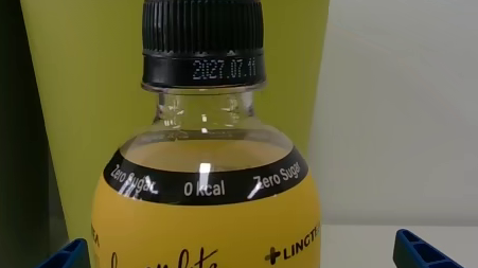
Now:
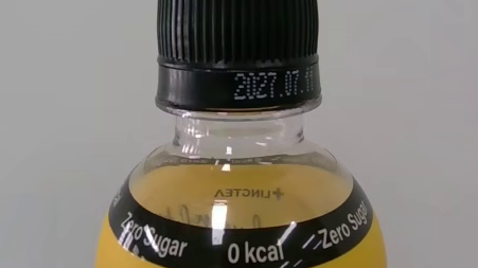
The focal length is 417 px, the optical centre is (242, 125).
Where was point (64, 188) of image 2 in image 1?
out of view
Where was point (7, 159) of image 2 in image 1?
out of view
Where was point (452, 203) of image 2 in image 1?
out of view
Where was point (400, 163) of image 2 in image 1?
out of view
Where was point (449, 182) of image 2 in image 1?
out of view
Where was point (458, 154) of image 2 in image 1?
out of view
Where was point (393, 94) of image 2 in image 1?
out of view
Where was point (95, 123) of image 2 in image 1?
out of view
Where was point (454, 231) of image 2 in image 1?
out of view
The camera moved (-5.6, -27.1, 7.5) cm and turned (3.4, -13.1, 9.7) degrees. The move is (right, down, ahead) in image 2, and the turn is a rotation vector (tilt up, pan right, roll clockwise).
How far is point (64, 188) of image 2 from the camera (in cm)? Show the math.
In image 1: out of view, so can't triangulate
Depth ≈ 31.9 cm
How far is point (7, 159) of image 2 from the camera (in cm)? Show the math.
In image 1: out of view, so can't triangulate
Depth ≈ 32.3 cm
